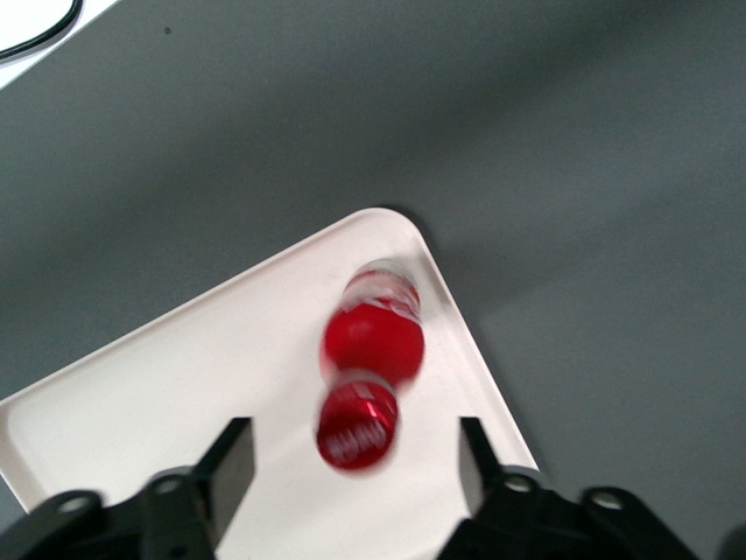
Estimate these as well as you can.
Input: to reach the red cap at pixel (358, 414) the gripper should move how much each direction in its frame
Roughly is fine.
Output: The fingertips need to go 0.00 m to the right, 0.01 m up and 0.00 m back.
